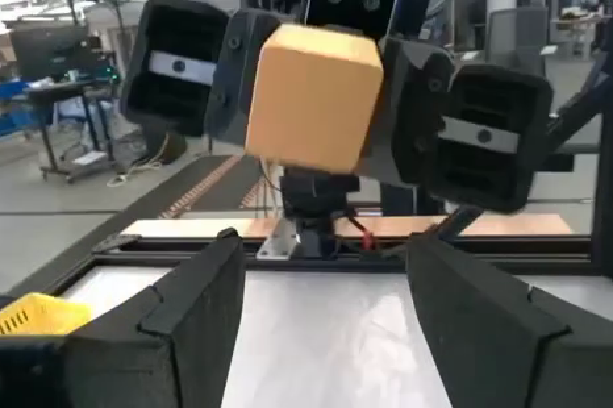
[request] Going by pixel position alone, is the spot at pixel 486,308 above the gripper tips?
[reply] no
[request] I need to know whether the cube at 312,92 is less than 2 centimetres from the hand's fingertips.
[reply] no
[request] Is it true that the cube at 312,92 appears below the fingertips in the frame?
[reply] no
